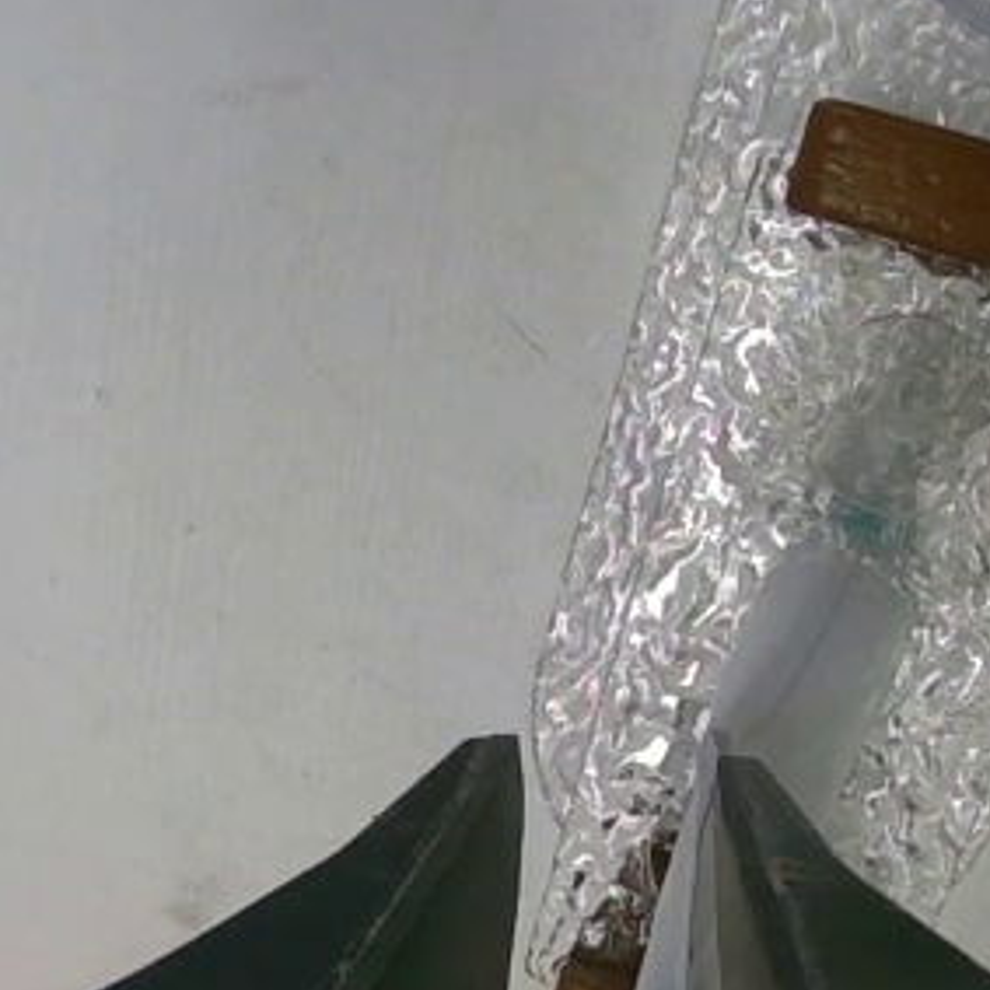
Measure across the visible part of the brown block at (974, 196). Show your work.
Real size: about 1.8 cm
Edges: (958, 259), (989, 144)
Size in the image = sqrt((989 - 958)^2 + (259 - 144)^2) = 119 px
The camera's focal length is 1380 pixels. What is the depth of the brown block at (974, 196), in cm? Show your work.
Depth = focal length * real size / size in the image = 1380 * 1.8 / 119 = 20.9 cm
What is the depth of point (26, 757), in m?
0.38
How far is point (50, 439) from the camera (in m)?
0.35
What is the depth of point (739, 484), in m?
0.32
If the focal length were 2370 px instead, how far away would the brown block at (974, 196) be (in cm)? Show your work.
Depth = focal length * real size / size in the image = 2370 * 1.8 / 119 = 35.8 cm
